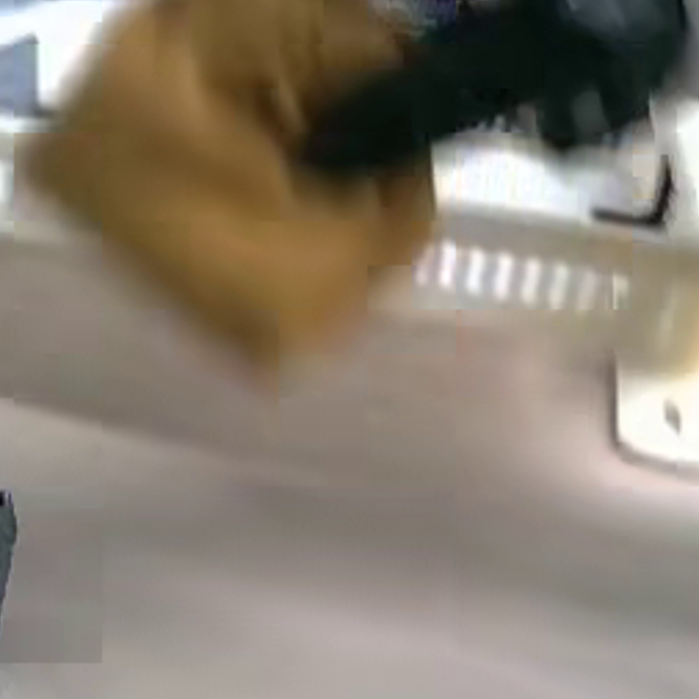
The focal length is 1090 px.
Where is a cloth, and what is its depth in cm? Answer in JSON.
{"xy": [164, 153], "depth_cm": 24.2}
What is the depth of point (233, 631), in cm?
31.5
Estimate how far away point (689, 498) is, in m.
0.399
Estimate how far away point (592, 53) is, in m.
0.242
